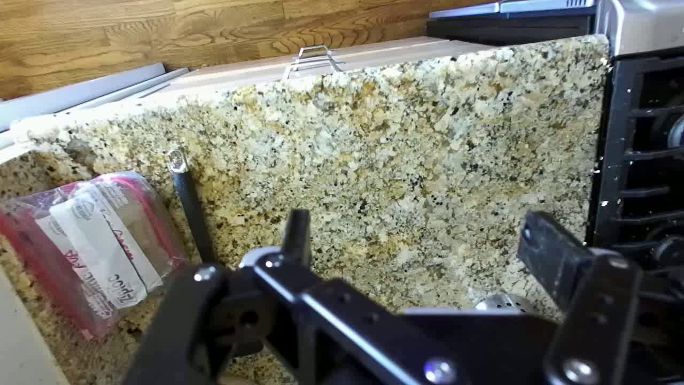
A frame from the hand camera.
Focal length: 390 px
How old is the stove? The photo can't tell me the stove's age.
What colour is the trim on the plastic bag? Pinkish red
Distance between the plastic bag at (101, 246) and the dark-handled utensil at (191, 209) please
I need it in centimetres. roughly 11.1 centimetres
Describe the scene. A speckled granite kitchen counter is seen from above, with a clear bag with coloured trim and a dark-handled utensil on the left. A stove is at the right edge and a wooden floor shows at the top. Black gripper parts cover much of the bottom of the view.
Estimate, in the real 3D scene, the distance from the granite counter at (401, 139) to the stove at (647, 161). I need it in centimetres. roughly 35.2 centimetres
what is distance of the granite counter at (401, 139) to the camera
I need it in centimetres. roughly 53.5 centimetres
